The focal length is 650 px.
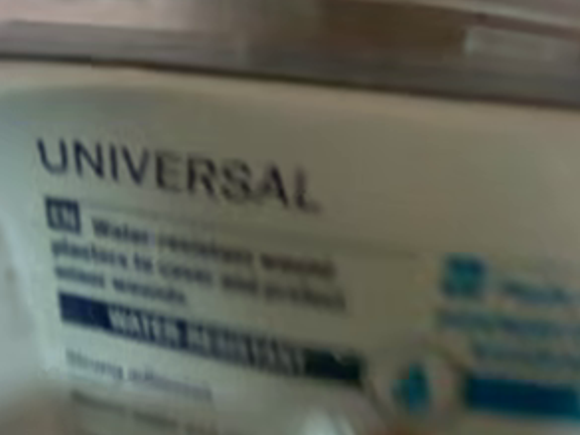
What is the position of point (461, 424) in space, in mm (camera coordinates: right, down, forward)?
(14, 17, 52)

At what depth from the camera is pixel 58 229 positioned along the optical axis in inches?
2.04

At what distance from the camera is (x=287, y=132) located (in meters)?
0.047

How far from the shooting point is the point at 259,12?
0.420 ft

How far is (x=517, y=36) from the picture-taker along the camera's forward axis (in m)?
0.123

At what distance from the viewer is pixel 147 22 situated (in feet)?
0.431

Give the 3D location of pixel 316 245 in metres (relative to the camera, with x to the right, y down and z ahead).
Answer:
(0.002, 0.002, 0.049)

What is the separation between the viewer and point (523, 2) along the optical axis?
12.1 cm

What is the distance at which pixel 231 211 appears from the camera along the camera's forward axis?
0.161ft

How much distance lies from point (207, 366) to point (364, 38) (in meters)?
0.089

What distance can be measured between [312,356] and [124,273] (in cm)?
1.7

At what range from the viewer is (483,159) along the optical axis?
1.82 inches

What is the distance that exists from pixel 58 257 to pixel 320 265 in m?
0.022

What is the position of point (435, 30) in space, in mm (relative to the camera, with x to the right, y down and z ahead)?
(28, -36, 124)

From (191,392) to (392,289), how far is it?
0.064 feet

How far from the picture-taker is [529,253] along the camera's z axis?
0.048 metres

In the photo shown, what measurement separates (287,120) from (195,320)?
0.018 metres

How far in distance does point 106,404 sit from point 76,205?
0.019 m
